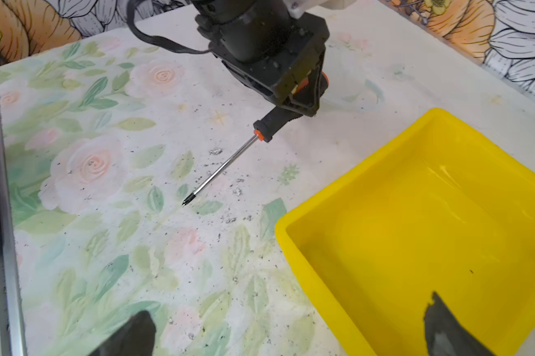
| distance from fingertips to the screwdriver at (x=279, y=116) | 8.5 inches |
